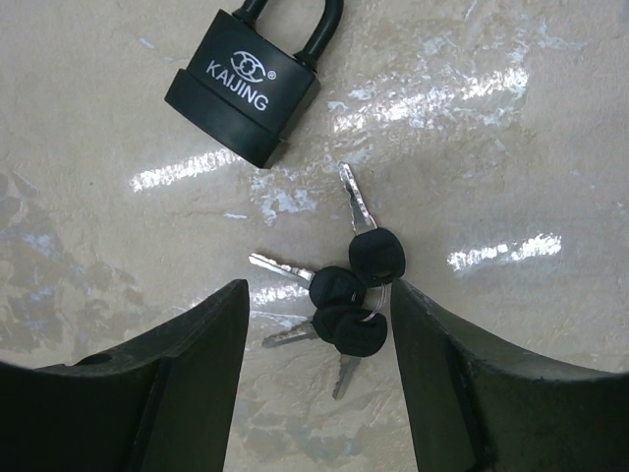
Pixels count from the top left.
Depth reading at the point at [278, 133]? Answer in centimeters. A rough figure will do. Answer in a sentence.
That's 17 centimeters.
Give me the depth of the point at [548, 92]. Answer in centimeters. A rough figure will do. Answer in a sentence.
The depth is 17 centimeters.
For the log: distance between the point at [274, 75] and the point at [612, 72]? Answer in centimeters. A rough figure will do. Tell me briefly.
Looks like 14 centimeters.
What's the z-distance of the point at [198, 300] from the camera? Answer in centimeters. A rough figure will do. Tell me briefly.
Depth: 22 centimeters.
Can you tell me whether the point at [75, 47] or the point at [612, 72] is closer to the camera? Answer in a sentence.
The point at [612, 72] is closer to the camera.
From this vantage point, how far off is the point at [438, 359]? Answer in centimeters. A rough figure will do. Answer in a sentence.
The point at [438, 359] sits about 9 centimeters away.
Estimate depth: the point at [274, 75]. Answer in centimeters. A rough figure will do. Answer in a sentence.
It's 16 centimeters away.
